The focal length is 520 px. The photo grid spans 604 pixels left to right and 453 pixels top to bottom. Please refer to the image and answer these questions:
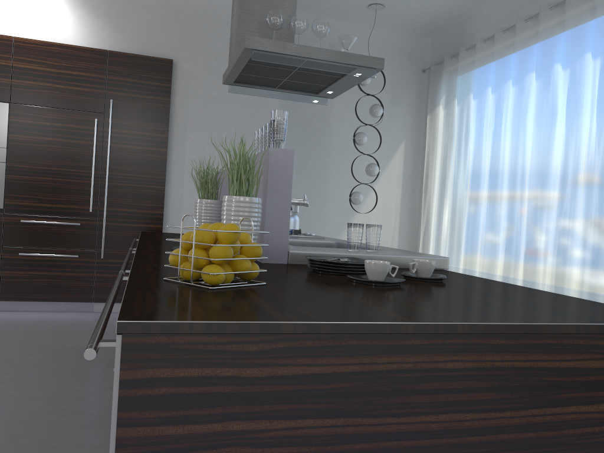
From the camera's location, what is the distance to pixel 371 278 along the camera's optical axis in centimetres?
158

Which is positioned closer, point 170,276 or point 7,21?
point 170,276

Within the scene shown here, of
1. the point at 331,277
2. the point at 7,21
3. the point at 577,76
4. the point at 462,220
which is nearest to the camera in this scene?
the point at 331,277

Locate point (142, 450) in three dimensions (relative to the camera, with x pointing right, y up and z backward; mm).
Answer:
(-263, -369, -861)

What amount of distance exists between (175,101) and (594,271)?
4038 millimetres

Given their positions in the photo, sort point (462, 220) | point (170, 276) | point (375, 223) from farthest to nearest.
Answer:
point (375, 223)
point (462, 220)
point (170, 276)

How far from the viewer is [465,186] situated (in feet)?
19.3

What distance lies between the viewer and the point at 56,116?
4835 millimetres

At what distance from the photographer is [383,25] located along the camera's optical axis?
6.52m

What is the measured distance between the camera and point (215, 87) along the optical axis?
5.30 metres

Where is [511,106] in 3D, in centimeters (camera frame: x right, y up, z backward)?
(205, 118, -512)

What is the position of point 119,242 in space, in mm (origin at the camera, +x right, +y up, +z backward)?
(-1755, -150, -5028)

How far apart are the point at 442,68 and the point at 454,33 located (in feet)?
1.40

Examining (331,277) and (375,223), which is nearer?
(331,277)

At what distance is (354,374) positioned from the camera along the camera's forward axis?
3.16 ft

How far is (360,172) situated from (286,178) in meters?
4.77

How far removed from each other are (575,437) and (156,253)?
5.17 feet

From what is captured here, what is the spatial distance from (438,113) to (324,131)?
56.8 inches

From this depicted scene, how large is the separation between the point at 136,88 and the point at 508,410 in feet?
15.6

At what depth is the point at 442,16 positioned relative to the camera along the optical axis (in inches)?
242

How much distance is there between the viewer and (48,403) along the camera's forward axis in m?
2.69

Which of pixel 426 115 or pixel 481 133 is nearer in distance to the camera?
pixel 481 133

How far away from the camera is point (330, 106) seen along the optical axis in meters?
6.56
